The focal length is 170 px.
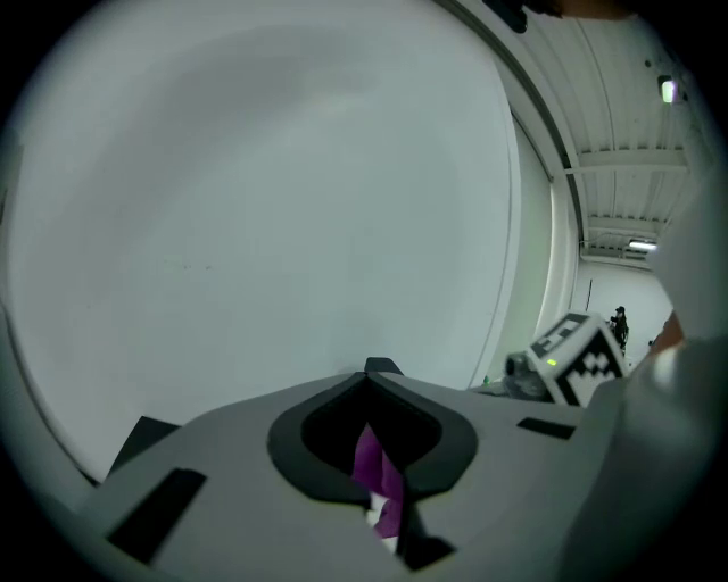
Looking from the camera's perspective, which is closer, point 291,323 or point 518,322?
point 291,323

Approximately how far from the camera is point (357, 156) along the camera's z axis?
0.206 m

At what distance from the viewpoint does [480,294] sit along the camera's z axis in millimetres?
377

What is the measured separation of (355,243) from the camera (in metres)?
0.229

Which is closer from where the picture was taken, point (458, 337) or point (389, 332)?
point (389, 332)

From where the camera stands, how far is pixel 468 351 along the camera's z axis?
15.78 inches

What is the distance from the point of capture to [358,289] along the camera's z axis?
9.54 inches

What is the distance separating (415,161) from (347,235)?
0.183 m

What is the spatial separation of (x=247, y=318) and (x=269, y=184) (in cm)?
16.5

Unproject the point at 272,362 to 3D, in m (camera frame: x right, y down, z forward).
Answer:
(-0.124, 0.097, 0.207)

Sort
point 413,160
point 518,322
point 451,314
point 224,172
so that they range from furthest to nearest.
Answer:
point 518,322 → point 451,314 → point 413,160 → point 224,172

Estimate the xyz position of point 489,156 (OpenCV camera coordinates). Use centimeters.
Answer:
(33.5, -36.0, 32.7)

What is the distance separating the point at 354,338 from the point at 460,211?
0.316 metres

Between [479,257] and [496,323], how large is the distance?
238mm

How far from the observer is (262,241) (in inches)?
7.09

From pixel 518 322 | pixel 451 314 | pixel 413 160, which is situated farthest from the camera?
pixel 518 322

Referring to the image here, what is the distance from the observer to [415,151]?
241mm

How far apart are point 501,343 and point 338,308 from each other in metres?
0.950

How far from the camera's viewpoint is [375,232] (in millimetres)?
238

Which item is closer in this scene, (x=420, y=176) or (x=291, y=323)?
(x=291, y=323)

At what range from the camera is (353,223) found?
222mm

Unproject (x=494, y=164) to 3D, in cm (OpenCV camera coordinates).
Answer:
(35.5, -34.7, 33.8)

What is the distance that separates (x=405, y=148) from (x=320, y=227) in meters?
0.201
